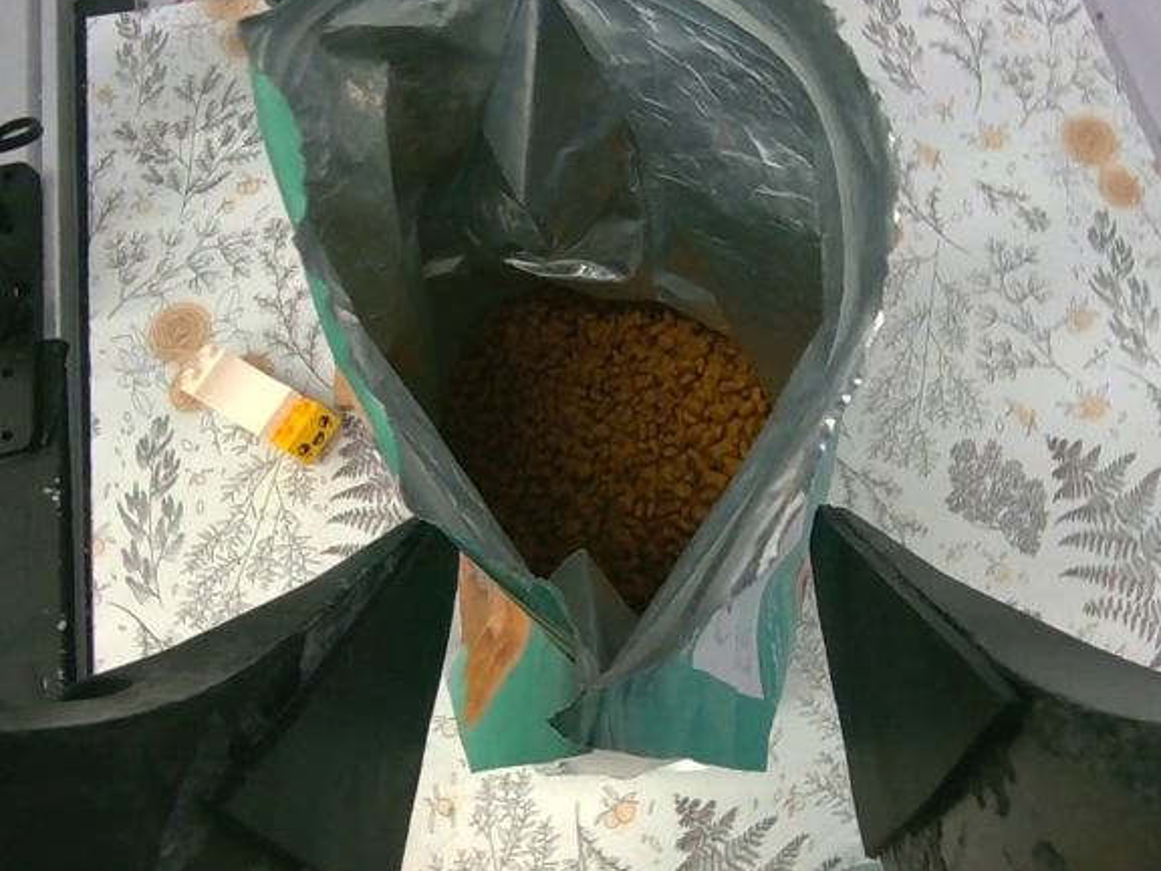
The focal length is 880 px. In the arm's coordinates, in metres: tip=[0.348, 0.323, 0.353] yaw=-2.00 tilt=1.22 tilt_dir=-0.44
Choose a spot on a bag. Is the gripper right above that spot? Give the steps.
Bag: pixel (662, 81)
Going straight down, the gripper lands at: (624, 665)
Gap right in the image ≈ 0.006 m
Gap up in the image ≈ 0.104 m
Image right, in the arm's axes = (cos(yaw), sin(yaw)) = (cos(-2.00), sin(-2.00)) = (-0.416, -0.909)
Image up, in the arm's axes = (-sin(yaw), cos(yaw)) = (0.909, -0.416)
Move = gap right · image right + gap up · image up = 0.006 · (-0.416, -0.909) + 0.104 · (0.909, -0.416) = (0.092, -0.049) m
New position = tip + move = (0.348, 0.323) + (0.092, -0.049) = (0.440, 0.274) m
Length of the move = √(0.092² + (-0.049)²) = 0.104 m
Lined up (within 0.02 m)? 0.104 ≥ 0.02, so no
